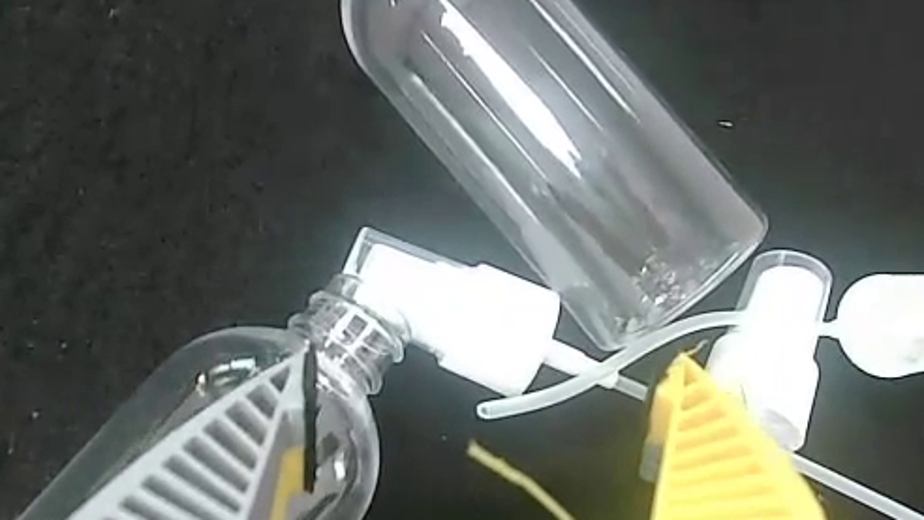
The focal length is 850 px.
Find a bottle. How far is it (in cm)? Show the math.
Location: (547, 126)
Opposite edges: (434, 152), (586, 21)
Size in pixels = √((586 − 434)² + (152 − 21)²) = 201 px
True size ≈ 4.2 cm
Depth = focal length × true size / size in pixels = 850 × 4.2 / 201 = 17.8 cm
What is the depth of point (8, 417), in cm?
16.1
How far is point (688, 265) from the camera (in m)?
0.168
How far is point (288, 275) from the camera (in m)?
0.182
